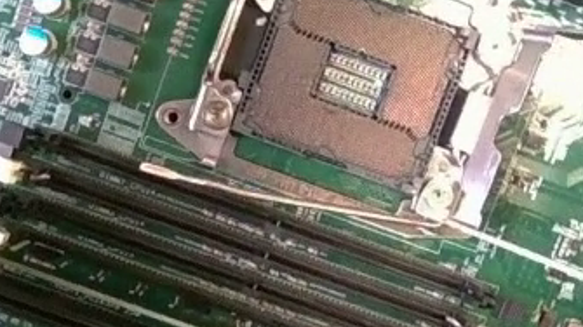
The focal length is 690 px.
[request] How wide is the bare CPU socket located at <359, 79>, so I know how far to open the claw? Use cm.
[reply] 5.8 cm
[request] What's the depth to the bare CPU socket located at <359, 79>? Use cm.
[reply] 20.4 cm
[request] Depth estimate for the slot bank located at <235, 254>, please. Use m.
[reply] 0.207 m
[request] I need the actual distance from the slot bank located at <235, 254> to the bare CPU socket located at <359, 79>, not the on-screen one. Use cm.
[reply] 6.4 cm
